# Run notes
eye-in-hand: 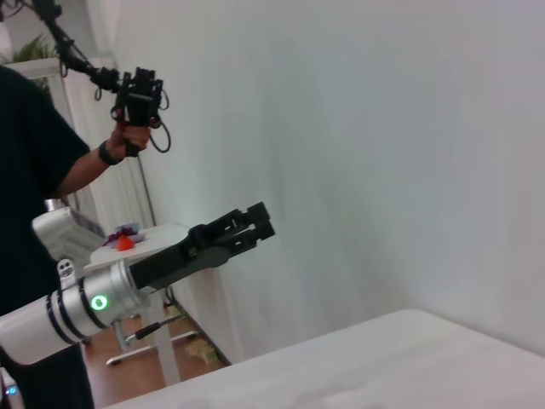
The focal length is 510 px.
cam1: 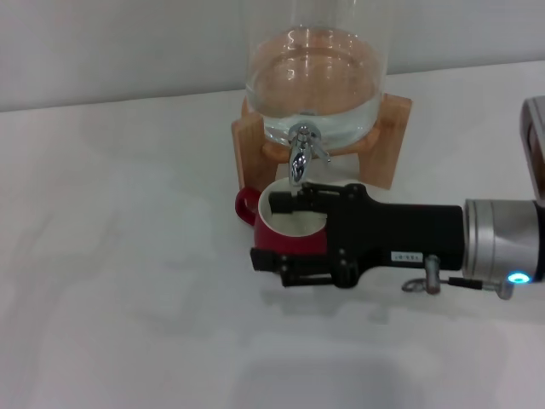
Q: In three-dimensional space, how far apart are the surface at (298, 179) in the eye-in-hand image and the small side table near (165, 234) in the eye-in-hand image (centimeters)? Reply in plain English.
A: The straight-line distance between the surface at (298, 179) in the eye-in-hand image and the small side table near (165, 234) in the eye-in-hand image is 130 centimeters.
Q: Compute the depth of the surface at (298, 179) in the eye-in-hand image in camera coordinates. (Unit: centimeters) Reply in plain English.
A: From where the picture was taken, the surface at (298, 179) in the eye-in-hand image is about 110 centimeters away.
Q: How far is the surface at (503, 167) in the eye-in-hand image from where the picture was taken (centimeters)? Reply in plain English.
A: The distance between the camera and the surface at (503, 167) in the eye-in-hand image comes out to 60 centimeters.
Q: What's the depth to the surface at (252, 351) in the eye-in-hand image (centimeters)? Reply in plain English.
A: Judging by eye, the surface at (252, 351) in the eye-in-hand image is 179 centimeters from the camera.
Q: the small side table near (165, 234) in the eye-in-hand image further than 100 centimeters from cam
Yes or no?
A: yes
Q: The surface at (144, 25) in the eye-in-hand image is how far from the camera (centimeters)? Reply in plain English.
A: The distance from the camera to the surface at (144, 25) in the eye-in-hand image is 206 centimeters.
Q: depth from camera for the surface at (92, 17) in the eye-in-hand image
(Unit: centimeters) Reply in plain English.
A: The photo places the surface at (92, 17) in the eye-in-hand image at a depth of 322 centimeters.
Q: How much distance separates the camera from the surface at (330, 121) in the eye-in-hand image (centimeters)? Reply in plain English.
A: In camera coordinates, the surface at (330, 121) in the eye-in-hand image has a depth of 92 centimeters.
